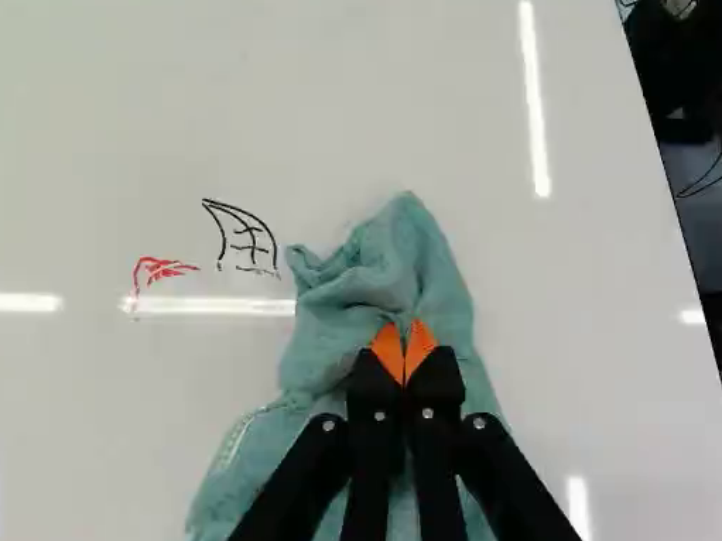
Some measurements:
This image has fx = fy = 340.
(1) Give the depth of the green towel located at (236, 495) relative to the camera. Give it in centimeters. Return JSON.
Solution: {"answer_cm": 19.6}
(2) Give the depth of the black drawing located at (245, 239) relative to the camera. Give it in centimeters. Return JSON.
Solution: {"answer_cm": 24.9}
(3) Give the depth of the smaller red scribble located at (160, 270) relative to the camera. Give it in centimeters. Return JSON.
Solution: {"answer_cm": 24.6}
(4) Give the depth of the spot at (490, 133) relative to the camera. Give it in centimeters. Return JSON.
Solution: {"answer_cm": 26.1}
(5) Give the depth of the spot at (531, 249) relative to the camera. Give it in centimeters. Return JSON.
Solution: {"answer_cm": 23.1}
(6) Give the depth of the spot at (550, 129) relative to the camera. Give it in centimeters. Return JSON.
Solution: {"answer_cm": 25.9}
